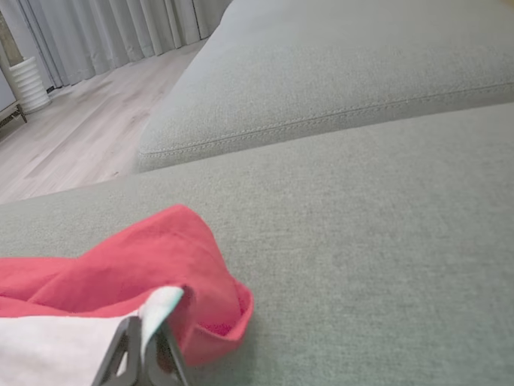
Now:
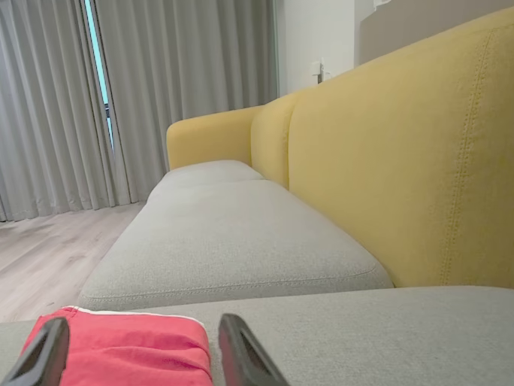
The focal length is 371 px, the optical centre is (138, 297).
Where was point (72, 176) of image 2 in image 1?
[127, 15]
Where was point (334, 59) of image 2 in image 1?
out of view
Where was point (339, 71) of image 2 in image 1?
out of view
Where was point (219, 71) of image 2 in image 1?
out of view
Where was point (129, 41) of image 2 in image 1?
out of view
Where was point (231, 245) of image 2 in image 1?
[346, 51]
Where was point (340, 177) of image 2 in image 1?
out of view
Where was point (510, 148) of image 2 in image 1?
out of view
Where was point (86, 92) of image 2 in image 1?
out of view
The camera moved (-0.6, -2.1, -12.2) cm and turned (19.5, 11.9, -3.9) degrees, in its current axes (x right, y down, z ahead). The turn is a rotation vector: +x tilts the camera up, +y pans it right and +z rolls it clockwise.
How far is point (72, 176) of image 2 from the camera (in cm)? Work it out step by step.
In image 1: (127, 15)
Lens distortion: small
Corrected for the turn = (127, 15) rotated by (-19.5, -11.9, 3.9) degrees = (69, 172)
Shift in y = 172 − 176 = -4 px, too small to triangulate
Depth ≈ 377.6 cm
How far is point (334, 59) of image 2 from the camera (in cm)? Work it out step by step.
In image 1: out of view, so can't triangulate
Depth ≈ 172.5 cm
